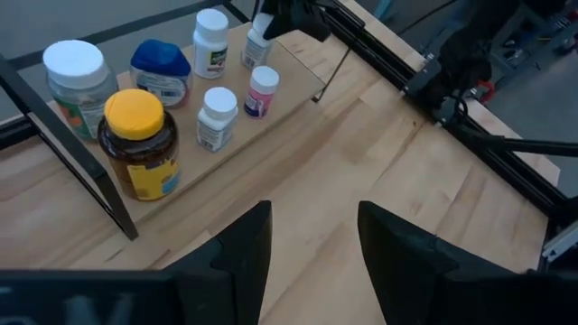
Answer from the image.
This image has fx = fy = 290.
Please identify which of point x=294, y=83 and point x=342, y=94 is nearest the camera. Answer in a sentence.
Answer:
In the depth comparison of point x=294, y=83 and point x=342, y=94, the closer one is point x=294, y=83.
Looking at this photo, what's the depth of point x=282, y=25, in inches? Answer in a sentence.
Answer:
Point x=282, y=25 has a depth from the camera of 16.7 in.
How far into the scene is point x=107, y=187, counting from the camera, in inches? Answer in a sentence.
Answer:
Relative to the camera, point x=107, y=187 sits at a depth of 9.3 in.
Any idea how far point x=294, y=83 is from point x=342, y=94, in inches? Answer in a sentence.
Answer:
Measured in 3D, the distance from point x=294, y=83 to point x=342, y=94 is 5.6 in.
